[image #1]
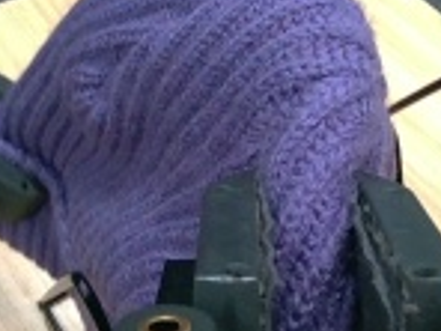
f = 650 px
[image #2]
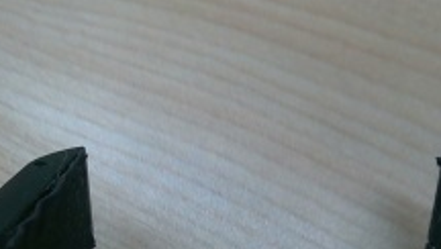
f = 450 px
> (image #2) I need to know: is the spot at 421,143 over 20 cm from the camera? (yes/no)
No.
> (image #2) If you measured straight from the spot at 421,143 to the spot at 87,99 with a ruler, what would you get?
9.7 cm.
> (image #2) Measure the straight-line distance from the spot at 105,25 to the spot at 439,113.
10.6 cm.
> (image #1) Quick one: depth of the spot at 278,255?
9.5 cm.
